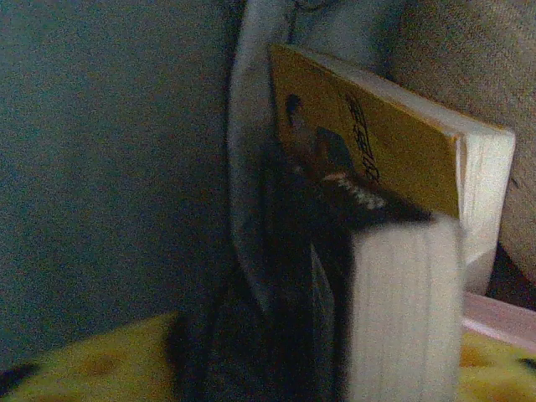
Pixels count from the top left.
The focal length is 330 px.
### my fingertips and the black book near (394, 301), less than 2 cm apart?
nope

